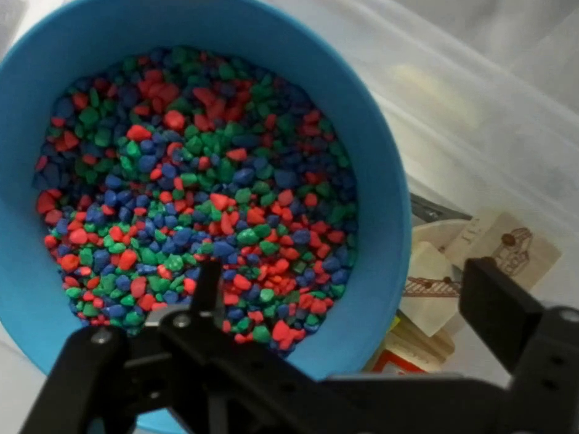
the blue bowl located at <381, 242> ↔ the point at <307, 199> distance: 3.4cm
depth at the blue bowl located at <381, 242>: 17.4cm
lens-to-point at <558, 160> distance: 23.3cm
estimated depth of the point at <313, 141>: 18.5cm
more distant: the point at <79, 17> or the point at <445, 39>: the point at <445, 39>
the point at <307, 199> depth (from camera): 18.5cm
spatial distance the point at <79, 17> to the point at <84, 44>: 1.4cm
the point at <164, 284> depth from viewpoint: 18.8cm
